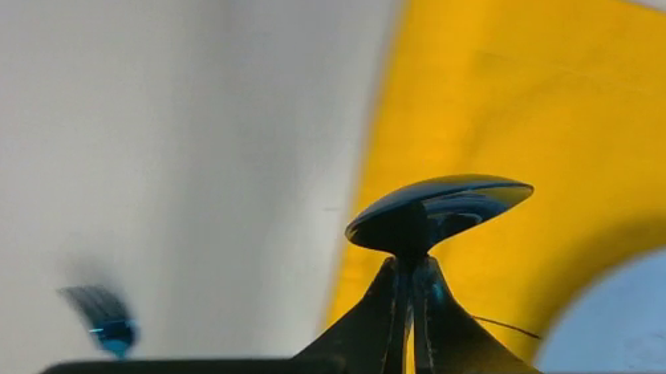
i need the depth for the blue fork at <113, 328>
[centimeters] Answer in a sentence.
The blue fork at <113, 328> appears at a camera distance of 29.3 centimeters.
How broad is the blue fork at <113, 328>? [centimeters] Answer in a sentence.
The estimated width of the blue fork at <113, 328> is 2.5 centimeters.
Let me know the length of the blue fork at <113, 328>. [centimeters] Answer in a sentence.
The real-world length of the blue fork at <113, 328> comes to approximately 4.5 centimeters.
